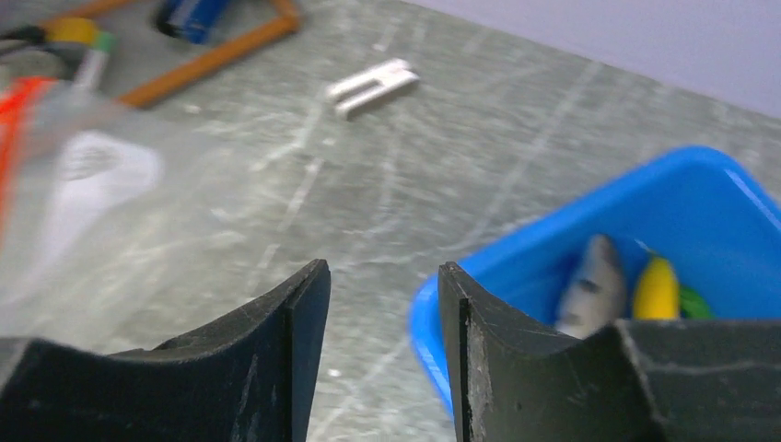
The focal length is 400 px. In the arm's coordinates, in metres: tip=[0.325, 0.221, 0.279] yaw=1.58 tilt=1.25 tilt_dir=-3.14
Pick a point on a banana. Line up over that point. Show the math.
Banana: pixel (658, 301)
Spot straight below the gripper: (391, 339)
Gap right in the image ~ 0.255 m
Gap up in the image ~ 0.030 m
Image right, in the arm's axes = (cos(yaw), sin(yaw)) = (cos(1.58), sin(1.58)) = (-0.009, 1.000)
Image up, in the arm's axes = (-sin(yaw), cos(yaw)) = (-1.000, -0.009)
Move = gap right * image right + gap up * image up = 0.255 * (-0.009, 1.000) + 0.030 * (-1.000, -0.009) = (-0.032, 0.255) m
New position = tip + move = (0.325, 0.221) + (-0.032, 0.255) = (0.293, 0.476) m
Distance to move = sqrt((-0.032)**2 + 0.255**2) = 0.257 m
Lined up already (within 0.02 m)? 0.257 >= 0.02, so no
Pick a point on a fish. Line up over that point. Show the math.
Fish: pixel (592, 304)
Spot straight below the gripper: (391, 339)
Gap right in the image ~ 0.186 m
Gap up in the image ~ 0.026 m
Image right, in the arm's axes = (cos(yaw), sin(yaw)) = (cos(1.58), sin(1.58)) = (-0.009, 1.000)
Image up, in the arm's axes = (-sin(yaw), cos(yaw)) = (-1.000, -0.009)
Move = gap right * image right + gap up * image up = 0.186 * (-0.009, 1.000) + 0.026 * (-1.000, -0.009) = (-0.028, 0.186) m
New position = tip + move = (0.325, 0.221) + (-0.028, 0.186) = (0.297, 0.407) m
Distance to move = sqrt((-0.028)**2 + 0.186**2) = 0.188 m
Lined up already (within 0.02 m)? 0.188 >= 0.02, so no
